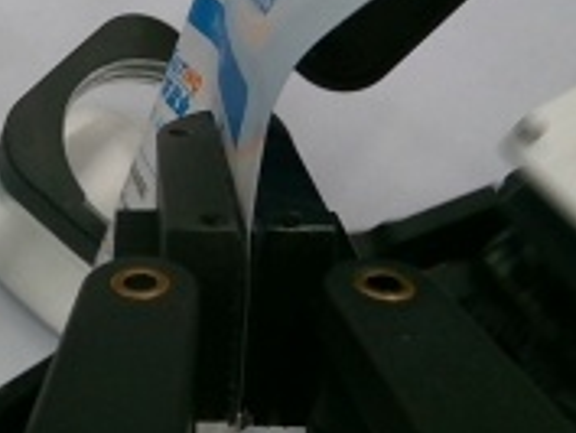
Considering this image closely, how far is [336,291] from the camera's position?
0.077m

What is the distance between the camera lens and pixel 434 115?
384mm

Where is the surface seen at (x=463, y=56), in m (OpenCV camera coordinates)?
(0.095, -0.090, 0.416)

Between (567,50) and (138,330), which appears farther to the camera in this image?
(567,50)

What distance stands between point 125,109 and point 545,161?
111 millimetres

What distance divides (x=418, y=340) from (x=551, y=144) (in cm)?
10.5

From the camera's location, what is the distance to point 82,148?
187mm

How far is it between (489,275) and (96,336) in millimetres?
154

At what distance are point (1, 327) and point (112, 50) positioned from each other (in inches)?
4.12

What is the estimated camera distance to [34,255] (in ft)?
0.661

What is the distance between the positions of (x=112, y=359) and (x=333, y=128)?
290 millimetres

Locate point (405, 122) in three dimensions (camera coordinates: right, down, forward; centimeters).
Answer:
(5.7, -4.8, 37.1)

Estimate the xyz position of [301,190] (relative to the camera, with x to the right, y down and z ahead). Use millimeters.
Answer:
(1, -4, 95)

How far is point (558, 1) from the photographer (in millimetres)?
484

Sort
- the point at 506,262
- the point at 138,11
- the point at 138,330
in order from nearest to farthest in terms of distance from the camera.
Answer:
the point at 138,330, the point at 506,262, the point at 138,11

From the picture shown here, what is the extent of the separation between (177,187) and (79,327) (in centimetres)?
2.9

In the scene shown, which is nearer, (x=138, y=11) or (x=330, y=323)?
(x=330, y=323)

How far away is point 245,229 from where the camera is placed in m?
0.088

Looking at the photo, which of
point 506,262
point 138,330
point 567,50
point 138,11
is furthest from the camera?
point 567,50

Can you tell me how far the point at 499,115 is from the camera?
41.0 cm

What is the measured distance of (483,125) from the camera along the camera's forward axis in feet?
1.312

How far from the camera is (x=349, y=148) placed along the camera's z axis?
1.135 ft

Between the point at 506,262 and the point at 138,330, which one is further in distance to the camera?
the point at 506,262
